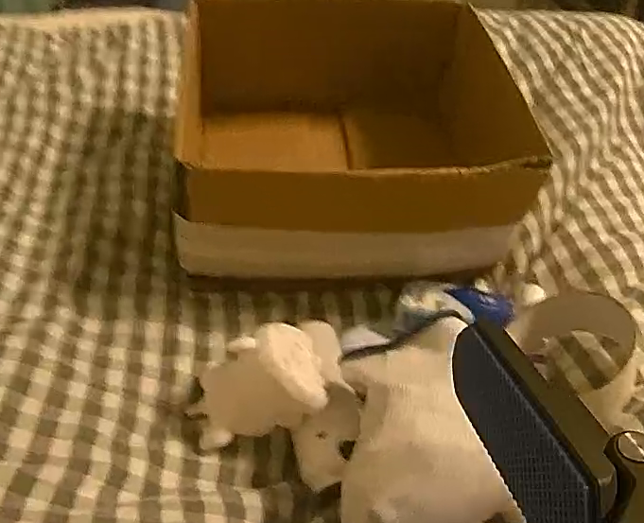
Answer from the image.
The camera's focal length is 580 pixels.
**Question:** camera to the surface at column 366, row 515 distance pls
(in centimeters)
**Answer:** approximately 22.2 centimeters

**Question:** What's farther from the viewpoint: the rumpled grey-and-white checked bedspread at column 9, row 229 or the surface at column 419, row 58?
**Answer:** the surface at column 419, row 58

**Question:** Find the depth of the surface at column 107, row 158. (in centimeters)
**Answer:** approximately 41.2 centimeters

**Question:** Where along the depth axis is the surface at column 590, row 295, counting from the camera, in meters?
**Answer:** approximately 0.302 meters

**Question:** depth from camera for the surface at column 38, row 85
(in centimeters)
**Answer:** approximately 45.0 centimeters

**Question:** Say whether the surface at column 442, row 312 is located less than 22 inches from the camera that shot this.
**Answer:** yes

